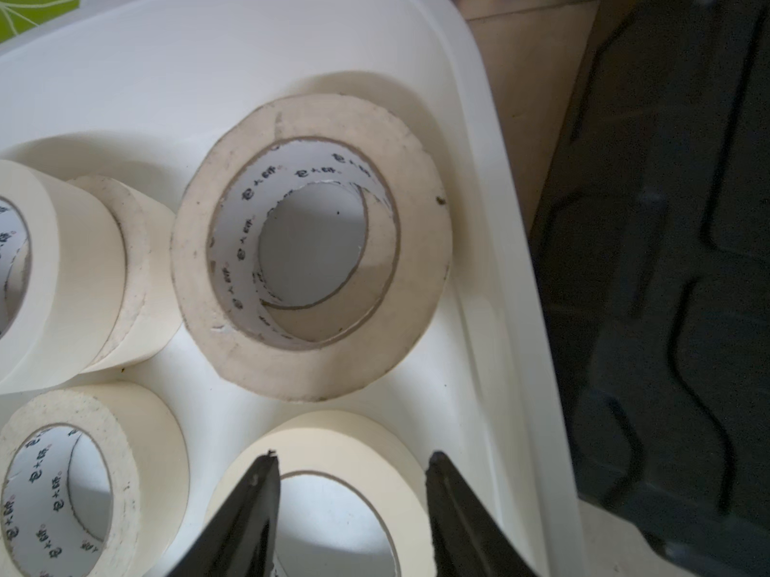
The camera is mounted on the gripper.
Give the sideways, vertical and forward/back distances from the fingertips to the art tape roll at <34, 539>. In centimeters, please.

19.1 left; 12.7 down; 4.8 forward

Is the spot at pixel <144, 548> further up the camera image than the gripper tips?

no

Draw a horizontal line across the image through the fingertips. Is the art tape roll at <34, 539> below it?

yes

